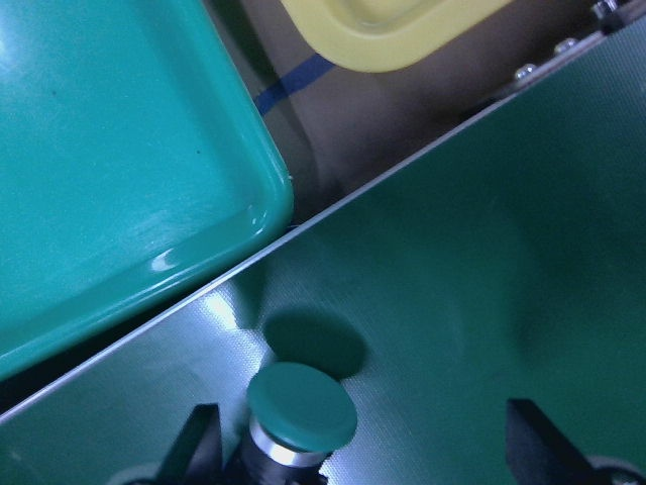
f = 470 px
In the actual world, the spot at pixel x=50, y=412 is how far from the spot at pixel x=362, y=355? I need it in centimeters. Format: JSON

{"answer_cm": 12.5}

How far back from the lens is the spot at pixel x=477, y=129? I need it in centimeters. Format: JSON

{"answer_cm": 15.2}

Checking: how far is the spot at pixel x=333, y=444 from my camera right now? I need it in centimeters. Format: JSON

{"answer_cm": 15.8}

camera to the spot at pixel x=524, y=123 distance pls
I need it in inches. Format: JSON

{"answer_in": 5.9}

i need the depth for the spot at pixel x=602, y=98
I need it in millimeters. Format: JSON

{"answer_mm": 147}

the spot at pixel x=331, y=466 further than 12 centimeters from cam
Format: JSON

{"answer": true}

